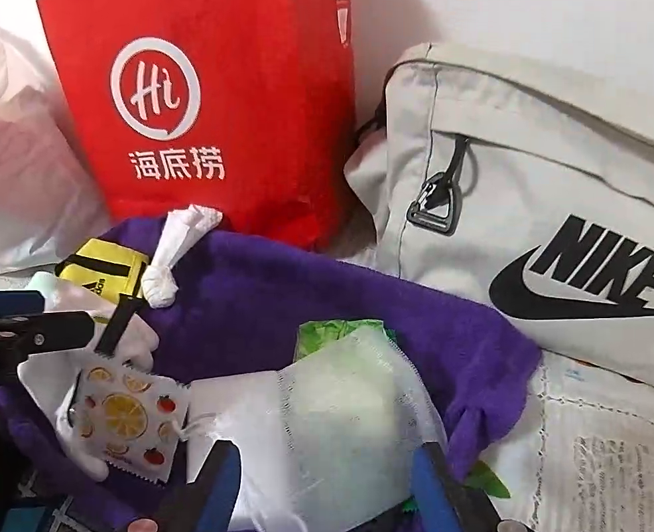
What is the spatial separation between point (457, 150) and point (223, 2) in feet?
0.568

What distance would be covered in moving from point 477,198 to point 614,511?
0.208 m

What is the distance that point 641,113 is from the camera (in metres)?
0.200

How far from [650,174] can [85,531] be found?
15.97 inches

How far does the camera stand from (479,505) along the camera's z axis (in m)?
0.077

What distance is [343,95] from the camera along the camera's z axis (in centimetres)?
30.7

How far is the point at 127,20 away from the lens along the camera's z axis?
0.230m

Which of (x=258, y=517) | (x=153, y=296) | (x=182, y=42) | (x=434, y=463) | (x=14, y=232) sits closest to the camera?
(x=434, y=463)

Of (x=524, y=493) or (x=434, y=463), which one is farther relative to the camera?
(x=524, y=493)

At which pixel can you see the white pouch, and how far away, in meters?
(337, 426), 0.187 meters

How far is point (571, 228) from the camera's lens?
0.211m

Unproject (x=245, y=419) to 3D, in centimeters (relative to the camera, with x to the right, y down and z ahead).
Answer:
(-4.1, 7.6, 19.2)

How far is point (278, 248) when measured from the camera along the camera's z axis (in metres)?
0.299

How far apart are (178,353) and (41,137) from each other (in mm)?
274

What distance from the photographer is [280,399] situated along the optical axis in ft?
0.663

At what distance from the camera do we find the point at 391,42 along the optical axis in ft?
1.061

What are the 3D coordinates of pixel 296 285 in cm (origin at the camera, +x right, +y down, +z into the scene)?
(-2.2, 1.4, 29.4)

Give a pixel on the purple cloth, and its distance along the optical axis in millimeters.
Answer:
[291,292], 296 millimeters

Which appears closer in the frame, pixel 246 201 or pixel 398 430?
pixel 398 430
